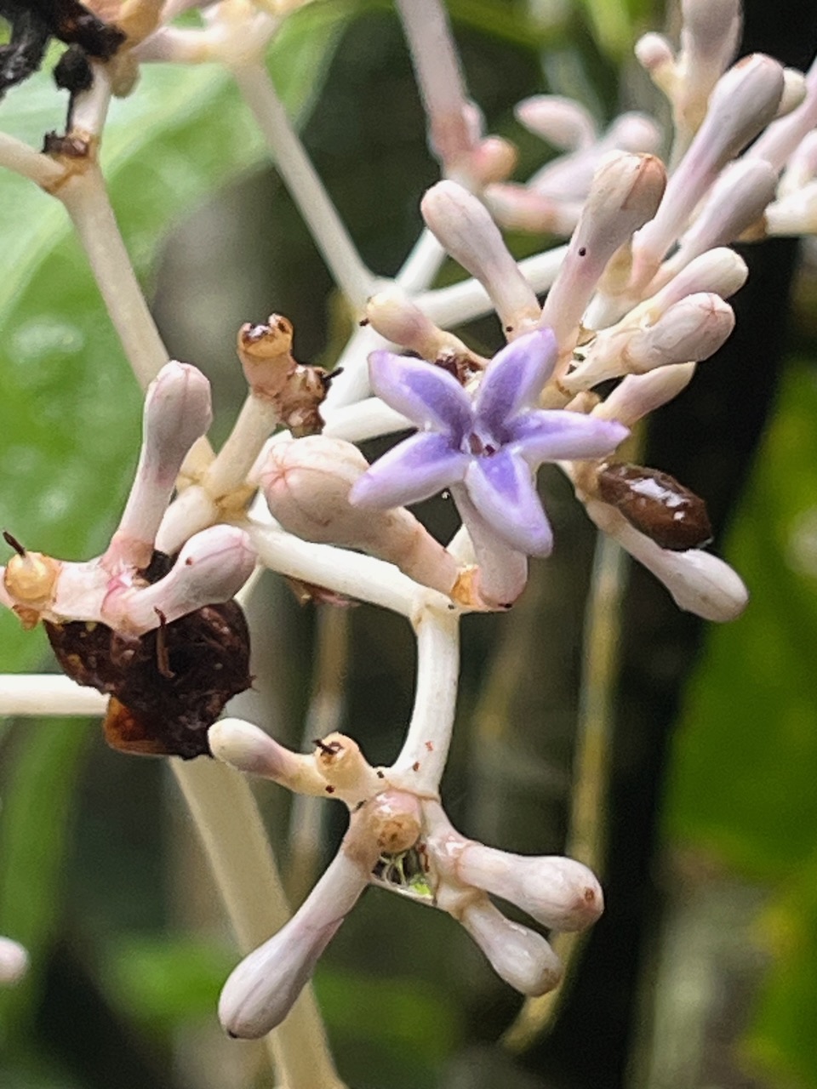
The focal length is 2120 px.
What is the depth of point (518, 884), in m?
0.09
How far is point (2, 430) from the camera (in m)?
0.13
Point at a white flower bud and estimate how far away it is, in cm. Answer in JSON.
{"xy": [709, 154], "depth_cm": 9.9}
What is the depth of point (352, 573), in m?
0.10
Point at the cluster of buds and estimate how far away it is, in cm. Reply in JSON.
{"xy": [400, 866], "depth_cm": 9.4}
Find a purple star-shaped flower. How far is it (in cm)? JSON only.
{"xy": [481, 438], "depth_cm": 8.5}
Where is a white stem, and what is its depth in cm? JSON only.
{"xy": [305, 185], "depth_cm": 12.0}
